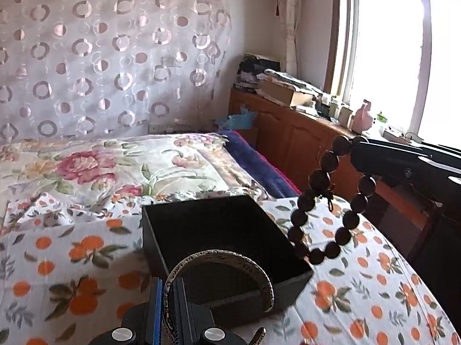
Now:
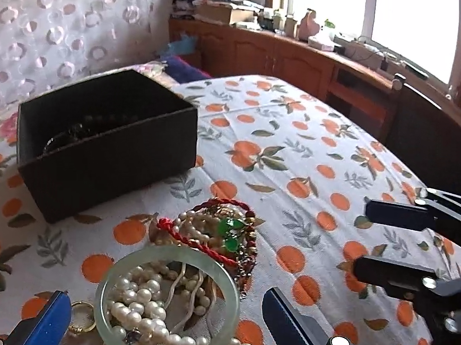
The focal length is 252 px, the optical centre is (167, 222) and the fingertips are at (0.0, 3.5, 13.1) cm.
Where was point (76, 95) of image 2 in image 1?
[194, 212]
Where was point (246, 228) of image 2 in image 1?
out of view
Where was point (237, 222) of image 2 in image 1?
out of view
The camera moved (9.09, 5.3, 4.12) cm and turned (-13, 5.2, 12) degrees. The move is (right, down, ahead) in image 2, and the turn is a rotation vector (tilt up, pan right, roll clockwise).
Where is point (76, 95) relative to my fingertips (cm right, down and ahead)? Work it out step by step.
Match in image 1: (194, 212)
Lens distortion: too large to triangulate
Estimated depth ≈ 21.9 cm
Right of the camera ≈ -9.2 cm
Down from the camera ≈ -12.9 cm
From the fingertips = (right, down, depth) − fingertips = (-9.2, -12.9, 21.9) − (0.0, 3.5, 13.1) = (-9.2, -16.4, 8.8) cm
Between the fingers? no
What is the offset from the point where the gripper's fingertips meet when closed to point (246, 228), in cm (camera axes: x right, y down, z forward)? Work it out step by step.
Match in image 1: out of view, so can't triangulate
Estimated depth ≈ 15.4 cm
Right of the camera ≈ 5.0 cm
Down from the camera ≈ 0.4 cm
From the fingertips = (right, down, depth) − fingertips = (5.0, 0.4, 15.4) − (0.0, 3.5, 13.1) = (5.0, -3.1, 2.3) cm
Between the fingers? no
